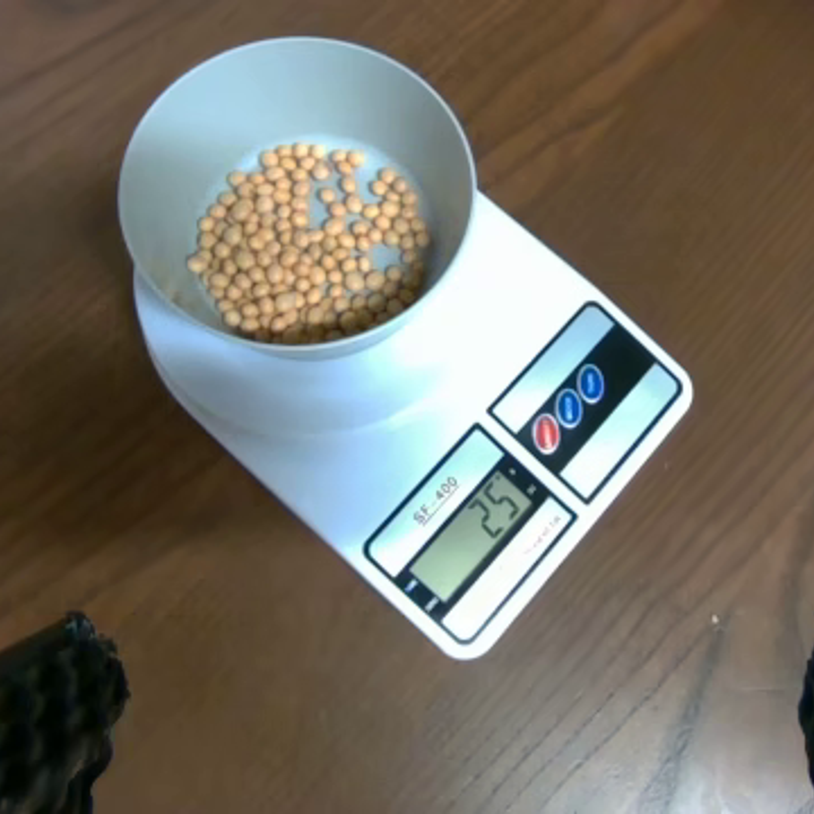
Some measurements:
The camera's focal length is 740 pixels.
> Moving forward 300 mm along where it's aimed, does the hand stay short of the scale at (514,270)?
No.
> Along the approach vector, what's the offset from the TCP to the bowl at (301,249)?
211 mm.
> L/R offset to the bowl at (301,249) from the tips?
62 mm to the left.
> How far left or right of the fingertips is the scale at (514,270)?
22 mm to the right.
